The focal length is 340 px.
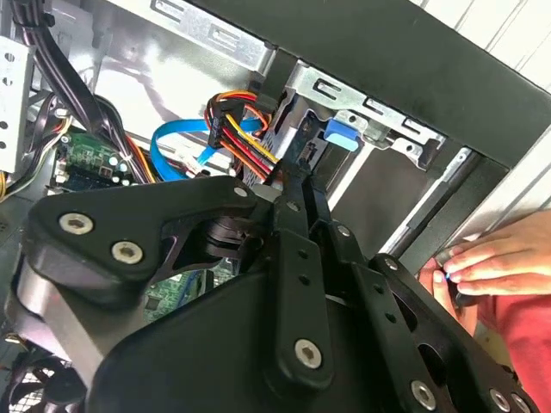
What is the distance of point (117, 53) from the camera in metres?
0.283

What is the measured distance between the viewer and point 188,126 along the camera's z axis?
0.640 feet

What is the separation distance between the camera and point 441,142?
0.167 meters

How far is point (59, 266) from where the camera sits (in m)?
0.064

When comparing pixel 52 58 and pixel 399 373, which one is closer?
pixel 399 373

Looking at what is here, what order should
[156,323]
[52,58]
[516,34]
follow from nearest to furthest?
1. [156,323]
2. [52,58]
3. [516,34]

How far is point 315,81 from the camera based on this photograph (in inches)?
5.66

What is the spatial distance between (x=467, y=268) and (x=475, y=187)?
10.70 inches

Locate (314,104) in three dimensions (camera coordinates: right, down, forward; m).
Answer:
(0.021, -0.051, 0.173)

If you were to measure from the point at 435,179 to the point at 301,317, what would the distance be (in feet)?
0.445

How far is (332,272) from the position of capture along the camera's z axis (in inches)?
4.32

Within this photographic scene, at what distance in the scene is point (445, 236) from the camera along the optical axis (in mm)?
190

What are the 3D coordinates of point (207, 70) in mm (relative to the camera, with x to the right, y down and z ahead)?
(-57, -117, 297)

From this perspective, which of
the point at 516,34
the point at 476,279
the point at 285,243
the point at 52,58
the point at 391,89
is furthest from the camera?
the point at 476,279

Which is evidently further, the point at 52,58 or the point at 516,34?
the point at 516,34

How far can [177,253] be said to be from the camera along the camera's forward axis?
98 millimetres

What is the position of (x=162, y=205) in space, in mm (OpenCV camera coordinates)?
(-28, 0, 87)

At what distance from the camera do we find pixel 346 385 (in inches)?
2.68

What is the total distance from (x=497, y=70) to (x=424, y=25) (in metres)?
0.040

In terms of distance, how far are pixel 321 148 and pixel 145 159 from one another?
155mm

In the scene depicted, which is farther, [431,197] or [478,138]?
[431,197]

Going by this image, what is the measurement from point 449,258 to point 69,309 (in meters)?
0.450

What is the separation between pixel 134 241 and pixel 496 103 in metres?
0.160
